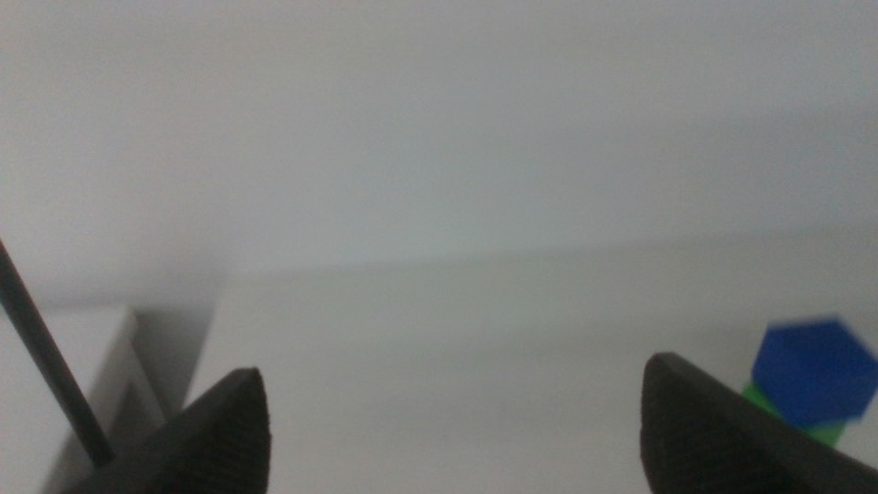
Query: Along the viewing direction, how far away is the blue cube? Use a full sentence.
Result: Measured from the camera, the blue cube is 14.7 inches away.
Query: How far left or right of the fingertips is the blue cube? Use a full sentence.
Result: Laterally, the blue cube lies away from the gripper tips by 8.7 inches right.
